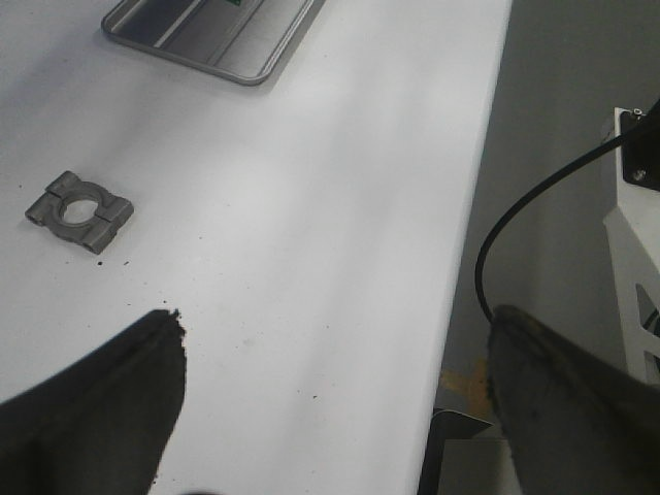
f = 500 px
In the real scene, point <265, 126> and point <563, 48> are separated by 162.1 cm, point to point.
Point <338, 476> appears at a camera distance of 26.2 cm.
Of point <635, 250> and point <274, 286>, the one farther from the camera is point <635, 250>.
Measured from the camera, point <513, 251> is 125.8 cm away.
